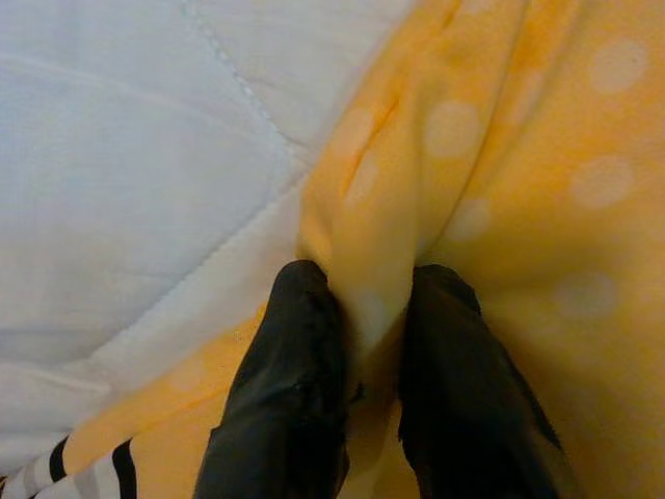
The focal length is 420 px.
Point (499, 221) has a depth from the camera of 8 centimeters.
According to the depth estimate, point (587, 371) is 8 centimeters from the camera.
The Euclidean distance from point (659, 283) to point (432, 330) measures 4 centimeters.
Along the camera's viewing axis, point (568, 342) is 8 centimeters out.
